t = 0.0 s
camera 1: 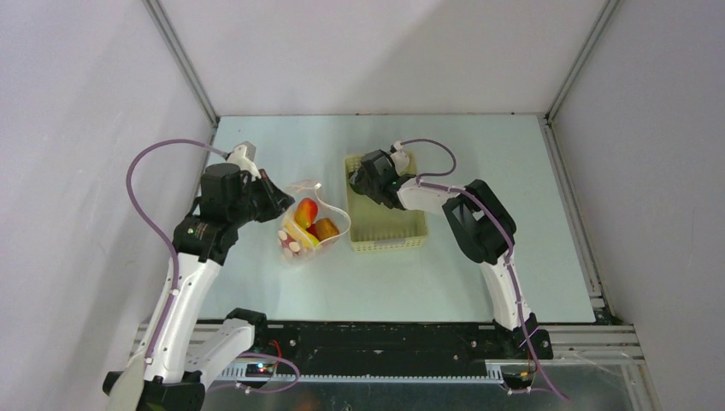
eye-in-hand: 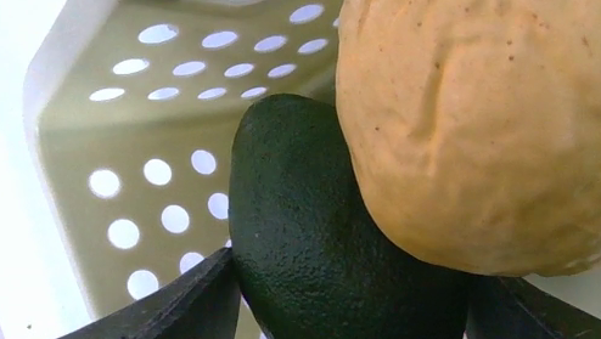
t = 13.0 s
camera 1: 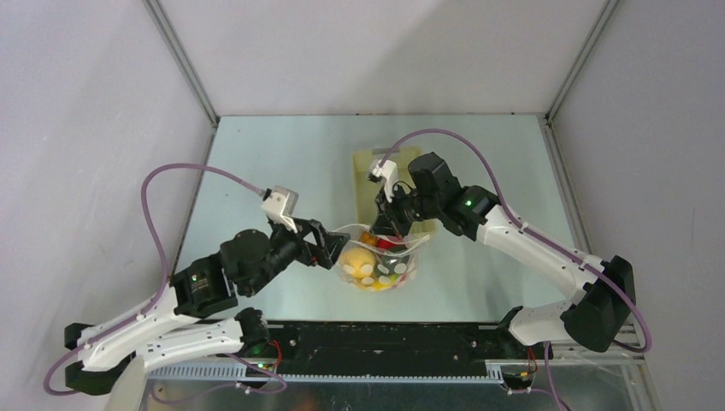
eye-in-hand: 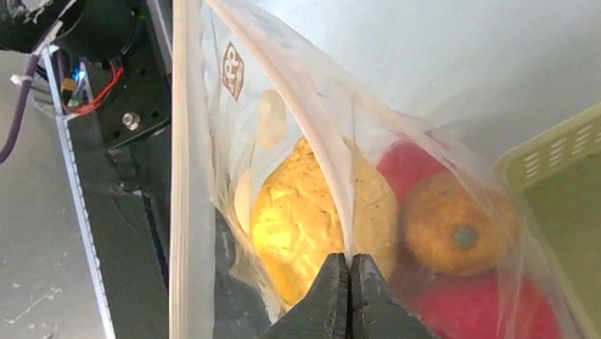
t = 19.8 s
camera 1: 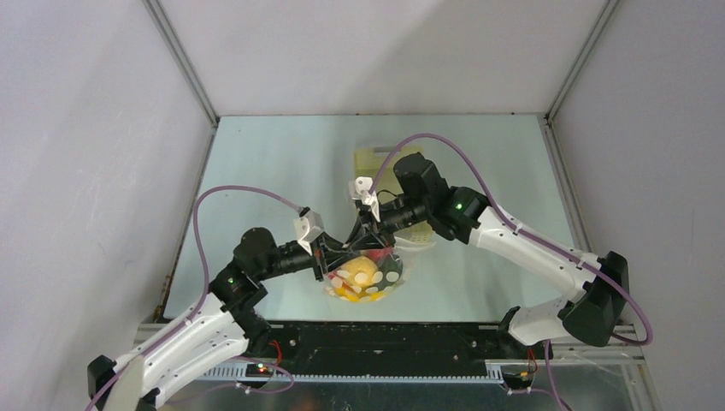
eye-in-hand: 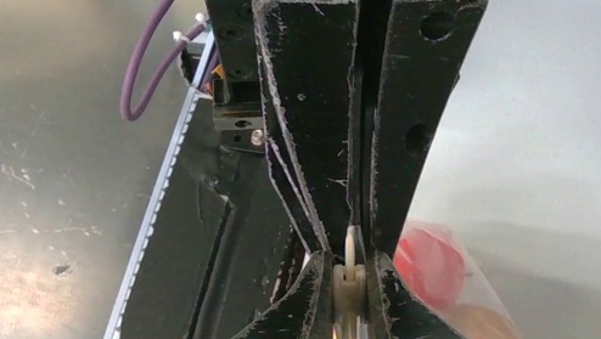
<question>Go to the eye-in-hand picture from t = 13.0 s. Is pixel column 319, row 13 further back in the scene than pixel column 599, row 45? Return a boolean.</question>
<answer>true</answer>
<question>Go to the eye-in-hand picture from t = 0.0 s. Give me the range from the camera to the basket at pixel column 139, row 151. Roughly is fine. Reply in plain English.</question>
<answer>Looks like 156 mm.</answer>
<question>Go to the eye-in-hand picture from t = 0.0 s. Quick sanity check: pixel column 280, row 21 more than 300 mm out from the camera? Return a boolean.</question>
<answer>false</answer>
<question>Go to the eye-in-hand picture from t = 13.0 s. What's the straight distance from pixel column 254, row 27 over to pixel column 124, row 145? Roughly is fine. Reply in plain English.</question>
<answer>It comes to 332 mm.</answer>
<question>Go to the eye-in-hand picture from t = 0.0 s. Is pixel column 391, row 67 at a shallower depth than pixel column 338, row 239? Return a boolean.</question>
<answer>true</answer>
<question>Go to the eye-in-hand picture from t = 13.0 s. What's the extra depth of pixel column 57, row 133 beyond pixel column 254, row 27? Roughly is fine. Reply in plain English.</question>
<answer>Estimated 340 mm.</answer>
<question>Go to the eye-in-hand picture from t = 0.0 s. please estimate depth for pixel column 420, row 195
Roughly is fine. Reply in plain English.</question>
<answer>The camera is 79 mm from pixel column 420, row 195.</answer>
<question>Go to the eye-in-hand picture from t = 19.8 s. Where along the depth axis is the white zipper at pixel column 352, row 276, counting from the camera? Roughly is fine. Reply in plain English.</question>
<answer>Around 143 mm.</answer>
